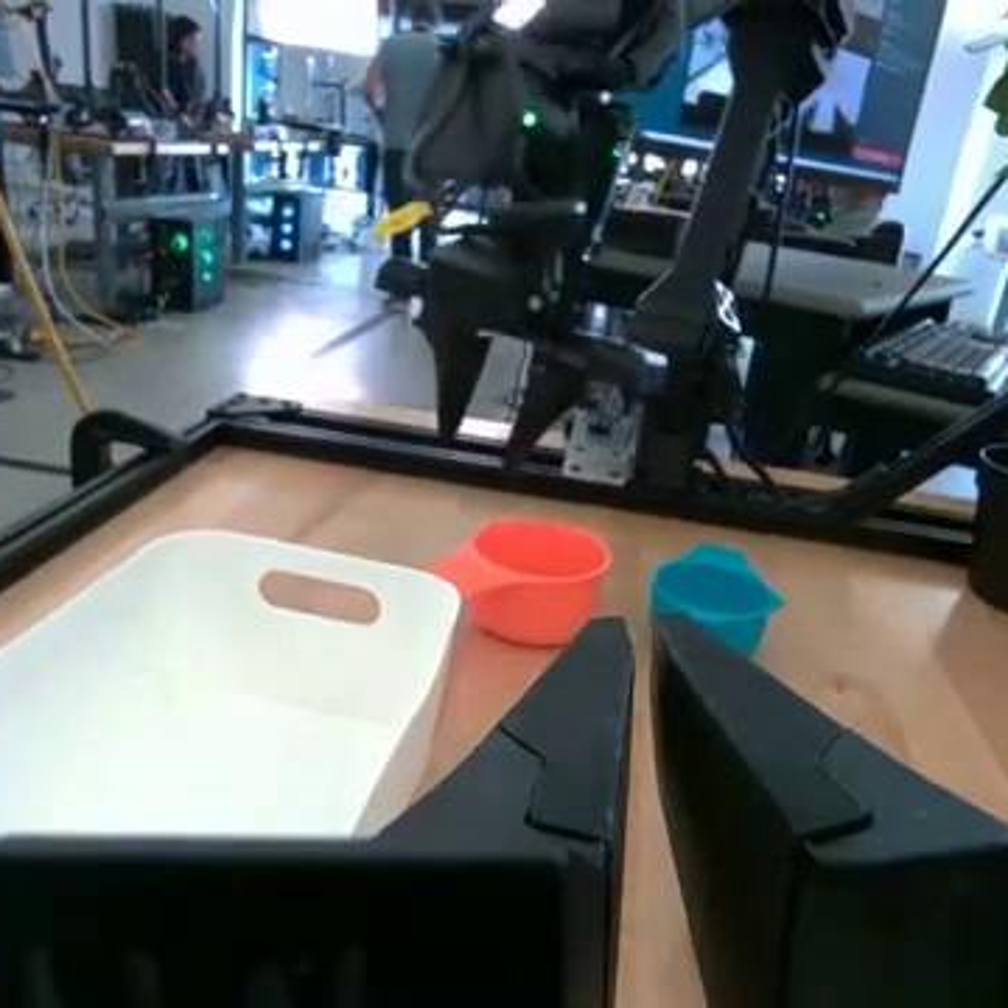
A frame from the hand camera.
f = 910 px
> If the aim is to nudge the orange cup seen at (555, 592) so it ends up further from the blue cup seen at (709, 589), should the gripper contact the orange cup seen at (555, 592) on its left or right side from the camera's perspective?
right
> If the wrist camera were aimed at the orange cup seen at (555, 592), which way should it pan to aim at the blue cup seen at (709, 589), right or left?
right
